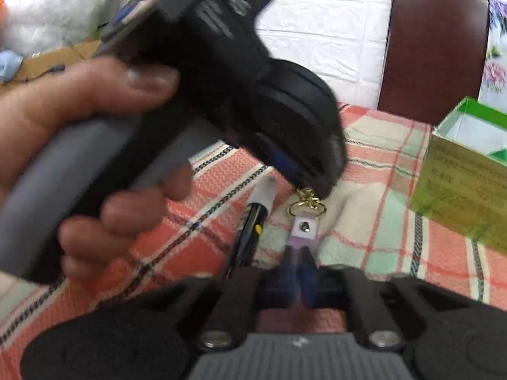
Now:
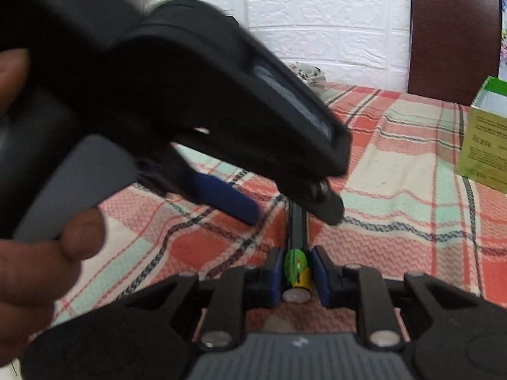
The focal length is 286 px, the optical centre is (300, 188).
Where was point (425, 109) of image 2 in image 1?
[391, 129]
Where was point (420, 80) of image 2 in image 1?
[392, 97]
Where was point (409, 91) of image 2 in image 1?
[379, 107]
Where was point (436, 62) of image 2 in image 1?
[411, 79]
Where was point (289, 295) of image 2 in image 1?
hidden
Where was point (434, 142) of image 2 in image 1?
[391, 169]
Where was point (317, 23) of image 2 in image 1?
[290, 29]
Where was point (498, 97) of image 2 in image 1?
[474, 121]
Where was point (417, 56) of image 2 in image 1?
[392, 71]
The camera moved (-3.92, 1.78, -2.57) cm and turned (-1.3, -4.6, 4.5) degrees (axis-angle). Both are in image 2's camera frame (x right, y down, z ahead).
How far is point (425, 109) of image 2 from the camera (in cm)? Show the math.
In image 1: (391, 129)
Lens distortion: too large to triangulate
Estimated depth ≈ 39.1 cm
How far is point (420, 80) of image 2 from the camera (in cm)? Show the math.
In image 1: (392, 97)
Lens distortion: too large to triangulate
Estimated depth ≈ 46.5 cm
